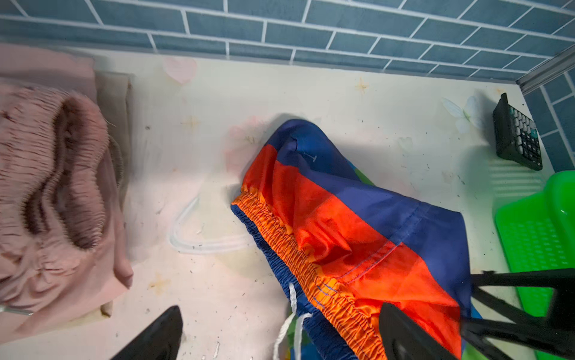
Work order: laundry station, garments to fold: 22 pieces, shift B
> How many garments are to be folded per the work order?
22 pieces
> What distance along the pointing axis separates the jaws from the pink shorts at (46, 186)? [meters]
0.111 m.
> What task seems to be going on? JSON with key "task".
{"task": "folding clothes"}
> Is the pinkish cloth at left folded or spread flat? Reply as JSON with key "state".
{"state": "folded"}
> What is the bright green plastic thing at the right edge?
a basket
